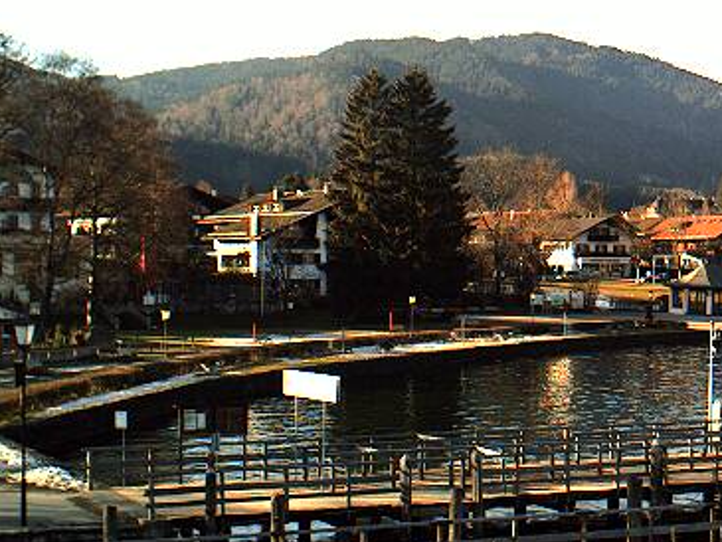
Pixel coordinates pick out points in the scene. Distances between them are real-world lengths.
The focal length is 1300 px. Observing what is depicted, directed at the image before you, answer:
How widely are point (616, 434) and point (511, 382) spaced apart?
130 feet

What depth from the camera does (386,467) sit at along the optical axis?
141 ft

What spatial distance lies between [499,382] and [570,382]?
4.28 m

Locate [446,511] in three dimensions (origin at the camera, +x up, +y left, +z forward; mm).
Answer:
(-5968, -2112, 32136)

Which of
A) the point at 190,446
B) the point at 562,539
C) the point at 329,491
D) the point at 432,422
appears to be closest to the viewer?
the point at 562,539

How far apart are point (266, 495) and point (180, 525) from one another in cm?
295

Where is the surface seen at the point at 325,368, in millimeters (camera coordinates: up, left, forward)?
(-5485, 1984, 72837)

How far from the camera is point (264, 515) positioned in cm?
3046

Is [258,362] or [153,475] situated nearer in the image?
[153,475]

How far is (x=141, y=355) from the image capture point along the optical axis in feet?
238

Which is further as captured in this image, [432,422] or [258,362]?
[258,362]

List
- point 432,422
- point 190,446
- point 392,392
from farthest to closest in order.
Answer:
1. point 392,392
2. point 432,422
3. point 190,446

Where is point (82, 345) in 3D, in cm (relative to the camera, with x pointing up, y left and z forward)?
(-410, 1536, 7230)

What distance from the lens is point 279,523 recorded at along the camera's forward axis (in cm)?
2790

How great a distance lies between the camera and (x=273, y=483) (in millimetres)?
31482

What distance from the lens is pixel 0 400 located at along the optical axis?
46.3m

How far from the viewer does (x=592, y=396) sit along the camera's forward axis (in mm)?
69889

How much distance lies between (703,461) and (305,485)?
1202 centimetres

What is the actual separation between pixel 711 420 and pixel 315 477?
1395 cm

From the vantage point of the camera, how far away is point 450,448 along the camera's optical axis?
39.8 meters

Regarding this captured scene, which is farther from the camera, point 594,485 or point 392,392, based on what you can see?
point 392,392

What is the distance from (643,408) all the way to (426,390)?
1298 centimetres

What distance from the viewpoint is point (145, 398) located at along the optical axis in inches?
2208
